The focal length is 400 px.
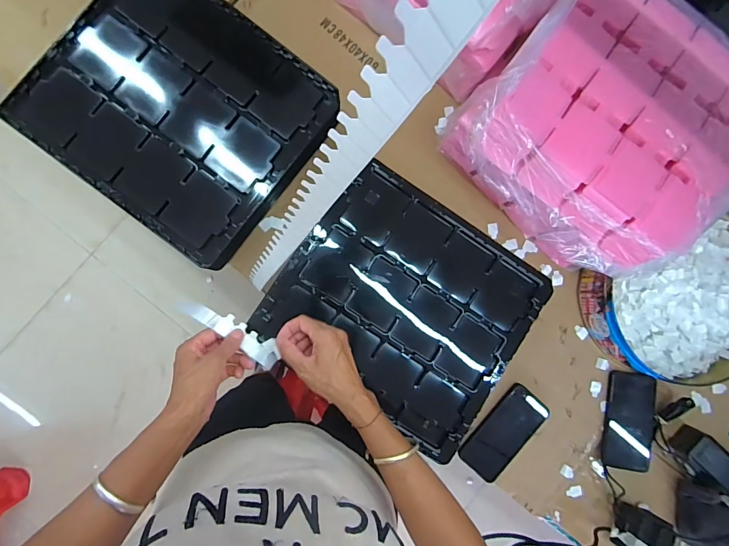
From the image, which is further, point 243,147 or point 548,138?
point 243,147

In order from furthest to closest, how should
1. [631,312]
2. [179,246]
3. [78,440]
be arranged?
1. [78,440]
2. [631,312]
3. [179,246]

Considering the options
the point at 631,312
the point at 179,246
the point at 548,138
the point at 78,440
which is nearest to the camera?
the point at 548,138

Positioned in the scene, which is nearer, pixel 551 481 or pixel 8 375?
pixel 551 481

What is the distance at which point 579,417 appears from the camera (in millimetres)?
704

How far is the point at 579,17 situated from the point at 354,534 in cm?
65.3

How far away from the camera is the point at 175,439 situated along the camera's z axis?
0.435 m

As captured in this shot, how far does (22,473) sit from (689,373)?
1.828 meters

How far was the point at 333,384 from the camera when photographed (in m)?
0.476

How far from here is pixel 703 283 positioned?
26.11 inches

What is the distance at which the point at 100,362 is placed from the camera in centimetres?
131.4

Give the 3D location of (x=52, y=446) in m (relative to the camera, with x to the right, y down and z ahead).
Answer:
(-1.024, 0.571, 1.301)

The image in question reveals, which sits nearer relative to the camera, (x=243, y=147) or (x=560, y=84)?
(x=560, y=84)

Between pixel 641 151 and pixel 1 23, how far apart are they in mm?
1007

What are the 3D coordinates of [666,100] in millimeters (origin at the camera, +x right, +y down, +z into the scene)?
(409, -234, 535)

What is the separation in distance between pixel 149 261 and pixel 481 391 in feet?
3.839

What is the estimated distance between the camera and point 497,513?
4.396 feet

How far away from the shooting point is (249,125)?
0.597 meters

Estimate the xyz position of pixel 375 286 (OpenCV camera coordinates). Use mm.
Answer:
(17, 21, 621)

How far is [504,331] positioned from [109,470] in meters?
0.540

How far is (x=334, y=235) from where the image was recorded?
2.004 feet

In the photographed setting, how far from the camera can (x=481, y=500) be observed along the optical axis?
136.6 centimetres

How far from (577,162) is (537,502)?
1.878 feet
